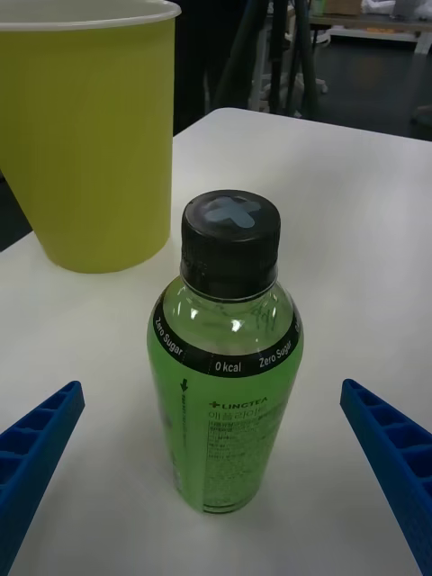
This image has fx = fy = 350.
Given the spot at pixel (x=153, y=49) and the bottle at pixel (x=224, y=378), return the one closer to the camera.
the bottle at pixel (x=224, y=378)

